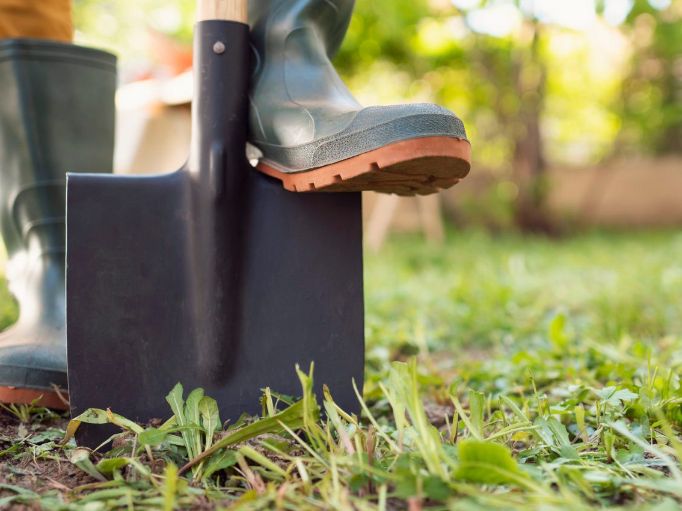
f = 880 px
The photo places the orange boot sole @ x=388, y=168 at a depth of 67.9 cm.
Between the orange boot sole @ x=388, y=168 and pixel x=135, y=347, the distance is 26.2 cm.
Measured from the camera, the standing rubber boot @ x=29, y=189 is 87.0 cm away.
Seen from the camera, pixel x=175, y=344 lies at a depth of 75.6 cm.
Relative to the camera, pixel x=282, y=24 sits at a depth of 79.4 cm.
